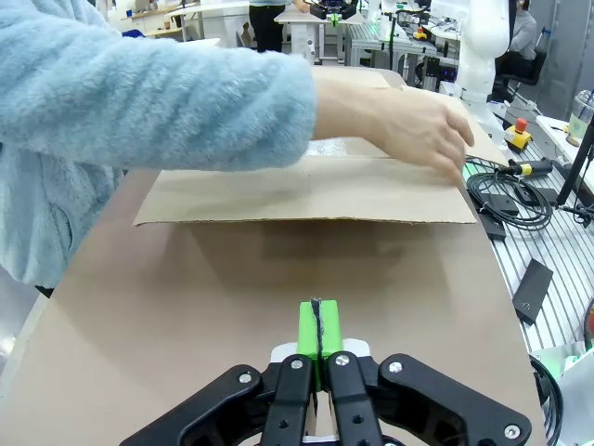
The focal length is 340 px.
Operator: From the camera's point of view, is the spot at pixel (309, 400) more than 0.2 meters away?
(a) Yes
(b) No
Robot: b
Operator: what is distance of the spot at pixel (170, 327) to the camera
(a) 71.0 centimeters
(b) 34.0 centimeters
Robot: b
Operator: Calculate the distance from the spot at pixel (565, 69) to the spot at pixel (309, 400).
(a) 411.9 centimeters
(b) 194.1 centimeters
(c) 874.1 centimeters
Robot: a
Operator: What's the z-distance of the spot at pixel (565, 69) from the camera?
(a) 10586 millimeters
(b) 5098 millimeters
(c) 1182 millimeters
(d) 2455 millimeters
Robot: d
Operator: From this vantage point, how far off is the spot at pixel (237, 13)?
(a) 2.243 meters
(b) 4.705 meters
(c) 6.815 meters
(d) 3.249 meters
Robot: d
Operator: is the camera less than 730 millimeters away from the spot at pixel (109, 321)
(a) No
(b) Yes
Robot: b
